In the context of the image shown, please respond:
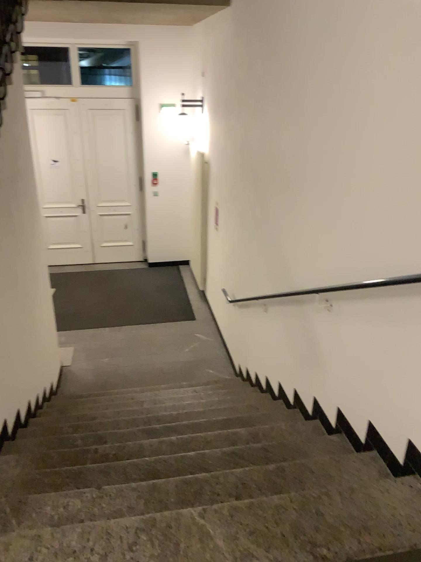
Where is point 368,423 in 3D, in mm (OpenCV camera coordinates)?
(757, 709, 2225)

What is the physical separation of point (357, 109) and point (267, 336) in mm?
2069

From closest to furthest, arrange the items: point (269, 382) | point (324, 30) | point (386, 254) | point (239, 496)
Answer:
point (239, 496)
point (386, 254)
point (324, 30)
point (269, 382)

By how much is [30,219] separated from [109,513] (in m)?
2.55

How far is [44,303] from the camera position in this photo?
360 centimetres

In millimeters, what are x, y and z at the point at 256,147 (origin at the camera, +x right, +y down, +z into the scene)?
(393, -1068, 3902)

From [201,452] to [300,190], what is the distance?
1.68m

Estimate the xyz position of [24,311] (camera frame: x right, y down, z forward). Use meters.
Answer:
(-1.41, 0.28, 3.55)

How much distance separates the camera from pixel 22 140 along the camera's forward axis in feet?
11.9

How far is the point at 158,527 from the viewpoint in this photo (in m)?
1.66

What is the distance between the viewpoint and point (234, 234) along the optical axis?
4.25 metres

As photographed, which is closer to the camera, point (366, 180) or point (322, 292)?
point (366, 180)

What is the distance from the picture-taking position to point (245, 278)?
428 cm

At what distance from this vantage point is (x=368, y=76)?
2.10 meters

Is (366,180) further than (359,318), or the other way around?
(359,318)

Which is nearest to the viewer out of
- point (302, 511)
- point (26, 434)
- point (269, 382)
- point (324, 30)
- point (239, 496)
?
point (302, 511)

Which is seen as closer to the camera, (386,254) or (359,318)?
(386,254)

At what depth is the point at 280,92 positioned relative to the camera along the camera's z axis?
3189 millimetres

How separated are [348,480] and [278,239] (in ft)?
6.08

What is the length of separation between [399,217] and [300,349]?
1.42 m

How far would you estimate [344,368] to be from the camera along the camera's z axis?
2512mm

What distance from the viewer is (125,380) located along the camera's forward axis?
15.4 ft

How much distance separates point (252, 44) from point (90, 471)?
10.8ft
